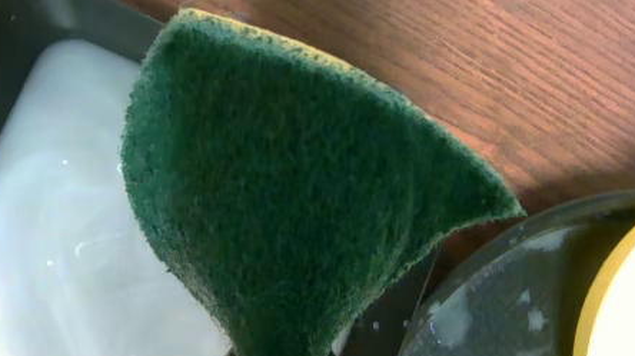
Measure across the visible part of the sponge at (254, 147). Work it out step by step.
Actual size ≈ 5.9 cm
Opposite edges: (157, 37), (382, 292)
Size in the image = √((382 − 157)² + (292 − 37)²) = 340 px
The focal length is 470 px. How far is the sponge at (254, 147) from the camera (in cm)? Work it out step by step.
Distance = focal length × actual size ÷ size in the image = 470 × 5.9 ÷ 340 = 8.2 cm
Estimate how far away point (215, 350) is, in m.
0.201
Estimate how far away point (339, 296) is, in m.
0.078
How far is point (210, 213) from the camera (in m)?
0.077
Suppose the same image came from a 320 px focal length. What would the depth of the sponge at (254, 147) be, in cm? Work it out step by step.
Distance = focal length × actual size ÷ size in the image = 320 × 5.9 ÷ 340 = 5.6 cm
